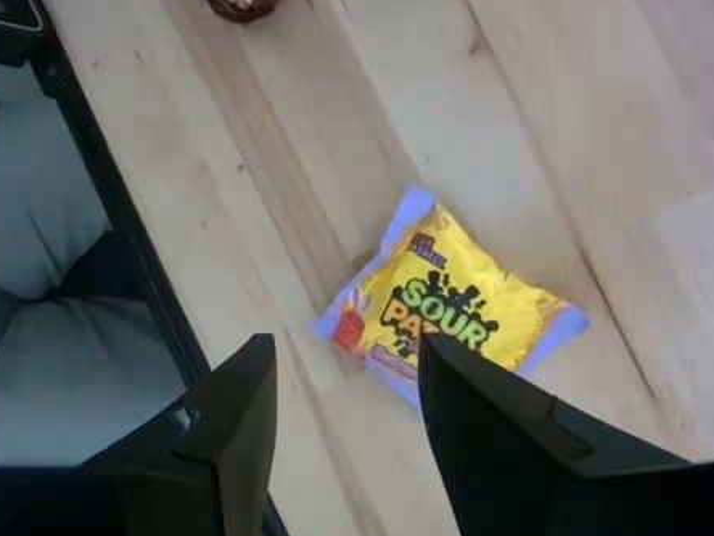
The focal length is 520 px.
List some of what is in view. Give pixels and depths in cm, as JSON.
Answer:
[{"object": "yellow square candy packet", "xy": [451, 308], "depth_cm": 19.5}]

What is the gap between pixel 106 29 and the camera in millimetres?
259

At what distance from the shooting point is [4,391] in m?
0.44

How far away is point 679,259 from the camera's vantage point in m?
0.19

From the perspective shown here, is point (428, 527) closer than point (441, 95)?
No

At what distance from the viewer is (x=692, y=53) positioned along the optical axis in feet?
0.58

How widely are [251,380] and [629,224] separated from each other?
0.524ft

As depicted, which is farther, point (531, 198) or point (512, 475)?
point (531, 198)

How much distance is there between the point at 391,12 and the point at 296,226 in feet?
0.31

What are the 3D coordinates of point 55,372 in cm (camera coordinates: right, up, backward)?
(-27.7, -9.6, -45.5)

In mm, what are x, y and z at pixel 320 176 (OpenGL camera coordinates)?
(-16, 40, -228)

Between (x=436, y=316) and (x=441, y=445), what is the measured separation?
0.343 feet

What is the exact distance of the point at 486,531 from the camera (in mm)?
80

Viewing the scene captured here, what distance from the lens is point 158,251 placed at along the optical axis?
0.27 metres

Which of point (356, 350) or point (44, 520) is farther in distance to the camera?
point (356, 350)

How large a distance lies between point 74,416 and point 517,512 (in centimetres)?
47.5

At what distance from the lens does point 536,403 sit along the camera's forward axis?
7.8 cm

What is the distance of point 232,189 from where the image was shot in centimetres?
24.5
